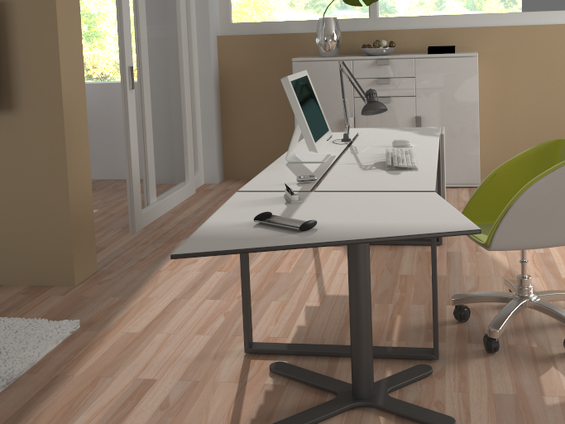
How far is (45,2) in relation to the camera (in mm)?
3779

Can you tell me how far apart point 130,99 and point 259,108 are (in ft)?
5.81

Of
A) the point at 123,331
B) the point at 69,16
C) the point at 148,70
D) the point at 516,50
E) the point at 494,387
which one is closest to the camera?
the point at 494,387

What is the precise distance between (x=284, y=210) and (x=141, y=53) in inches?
114

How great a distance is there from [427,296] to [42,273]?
208 centimetres

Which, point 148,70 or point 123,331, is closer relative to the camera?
point 123,331

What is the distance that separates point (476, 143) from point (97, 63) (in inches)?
365

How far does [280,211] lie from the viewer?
265 centimetres

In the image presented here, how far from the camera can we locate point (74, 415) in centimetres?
281

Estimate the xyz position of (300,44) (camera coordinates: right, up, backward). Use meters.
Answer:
(0.15, 1.46, -6.26)

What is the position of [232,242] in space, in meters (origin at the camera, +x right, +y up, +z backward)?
(-0.15, -0.09, -2.31)

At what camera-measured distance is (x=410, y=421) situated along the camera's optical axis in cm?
261

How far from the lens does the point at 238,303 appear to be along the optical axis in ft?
12.3

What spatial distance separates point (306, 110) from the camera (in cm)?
345

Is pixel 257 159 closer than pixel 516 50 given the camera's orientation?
No

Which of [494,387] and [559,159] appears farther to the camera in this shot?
[559,159]

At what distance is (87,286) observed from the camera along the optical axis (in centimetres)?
414

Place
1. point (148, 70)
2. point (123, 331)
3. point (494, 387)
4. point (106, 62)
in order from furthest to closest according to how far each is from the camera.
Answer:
point (106, 62) > point (148, 70) > point (123, 331) > point (494, 387)

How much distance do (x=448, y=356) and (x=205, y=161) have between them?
388 cm

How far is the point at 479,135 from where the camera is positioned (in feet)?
18.9

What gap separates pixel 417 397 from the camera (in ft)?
9.02

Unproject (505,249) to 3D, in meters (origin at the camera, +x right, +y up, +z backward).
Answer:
(0.90, -0.15, -2.95)

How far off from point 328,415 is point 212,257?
198 cm
